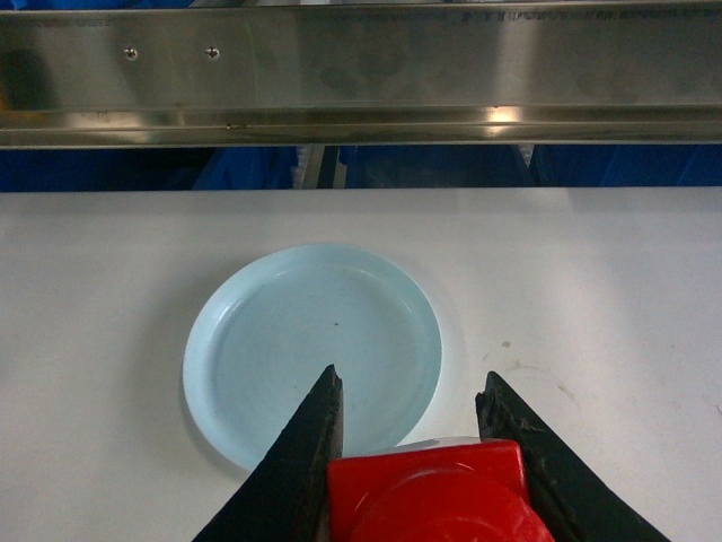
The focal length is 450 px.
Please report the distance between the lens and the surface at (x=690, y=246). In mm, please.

Roughly 405 mm from the viewpoint.

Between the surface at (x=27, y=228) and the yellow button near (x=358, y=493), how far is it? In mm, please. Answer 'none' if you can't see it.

none

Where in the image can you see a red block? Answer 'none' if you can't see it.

(x=434, y=497)

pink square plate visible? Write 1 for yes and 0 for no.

0

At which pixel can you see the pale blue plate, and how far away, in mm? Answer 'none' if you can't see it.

(x=306, y=328), 353 mm

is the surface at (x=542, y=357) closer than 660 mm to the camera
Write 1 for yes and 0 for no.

1

